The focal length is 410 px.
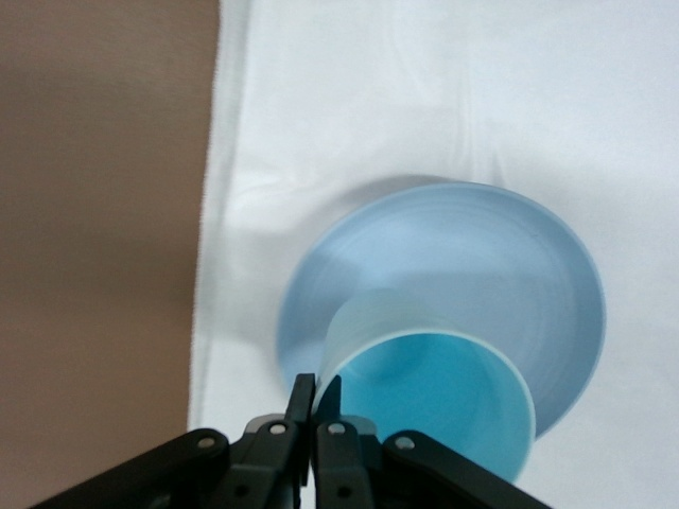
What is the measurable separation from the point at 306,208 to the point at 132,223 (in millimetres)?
105

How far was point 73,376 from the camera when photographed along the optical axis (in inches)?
10.72

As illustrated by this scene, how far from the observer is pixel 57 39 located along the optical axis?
0.703ft

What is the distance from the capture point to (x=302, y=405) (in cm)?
13.5

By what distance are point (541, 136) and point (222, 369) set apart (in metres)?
0.244

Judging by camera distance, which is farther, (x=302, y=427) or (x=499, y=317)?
(x=499, y=317)

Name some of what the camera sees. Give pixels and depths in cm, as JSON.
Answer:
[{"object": "blue plate", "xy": [477, 256], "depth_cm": 24.7}]

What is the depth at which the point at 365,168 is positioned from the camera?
236mm

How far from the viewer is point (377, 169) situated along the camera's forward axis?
236 millimetres

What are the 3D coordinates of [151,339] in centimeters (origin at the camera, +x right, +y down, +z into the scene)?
(-12.4, 5.2, 26.5)

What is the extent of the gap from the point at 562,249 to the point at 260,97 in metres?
0.196

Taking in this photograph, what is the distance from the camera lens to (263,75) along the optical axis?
220 millimetres

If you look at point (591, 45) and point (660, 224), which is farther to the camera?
point (660, 224)

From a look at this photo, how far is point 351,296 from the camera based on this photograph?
0.823 feet

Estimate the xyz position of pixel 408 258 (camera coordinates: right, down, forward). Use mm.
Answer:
(40, -1, 247)

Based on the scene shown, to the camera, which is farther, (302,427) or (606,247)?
(606,247)

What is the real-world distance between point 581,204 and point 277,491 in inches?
9.22

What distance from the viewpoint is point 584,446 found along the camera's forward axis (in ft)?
0.968
